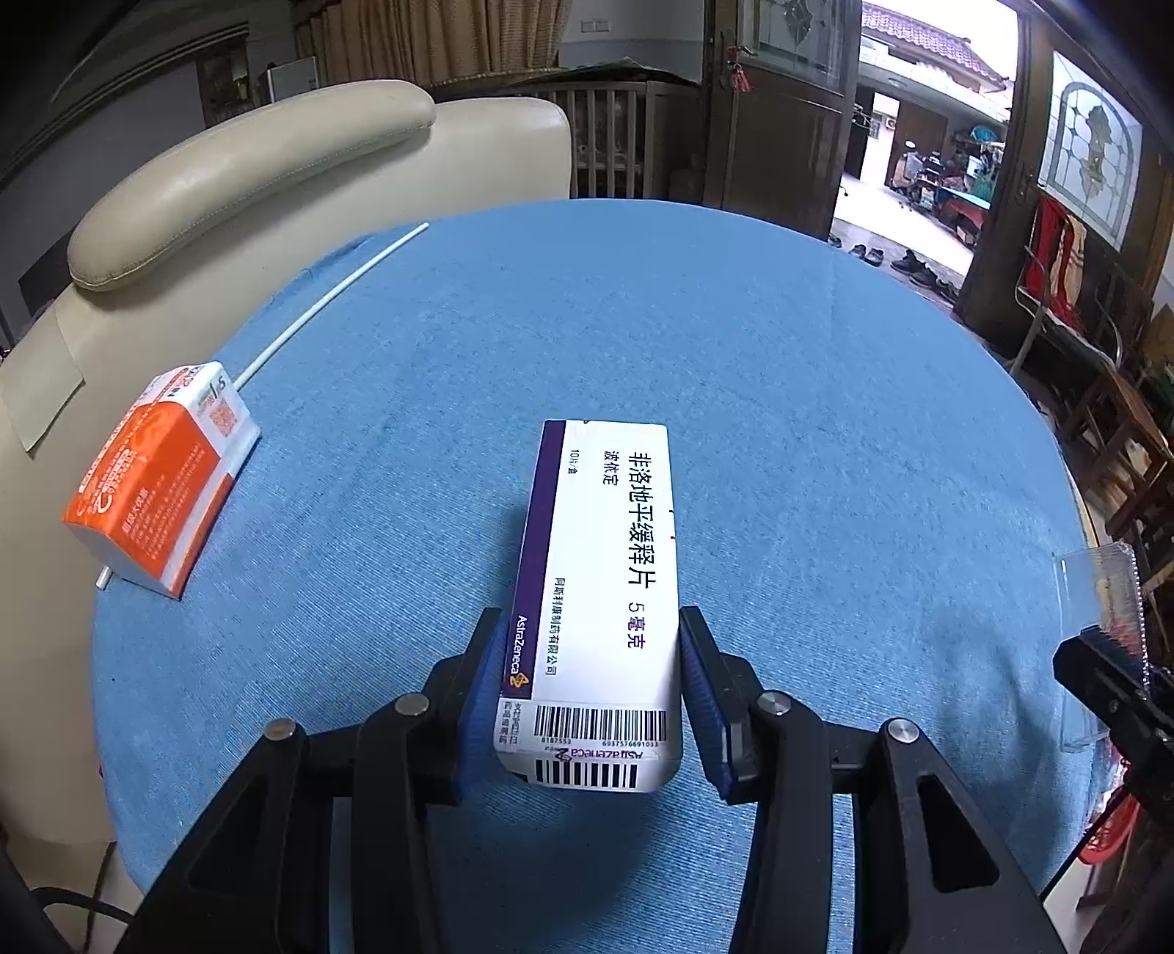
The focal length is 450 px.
I'm curious how wide the white medicine box is.
=> 45mm.
Order the white medicine box and the blue tablecloth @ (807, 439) by distance to the camera: which is closest?
=> The white medicine box.
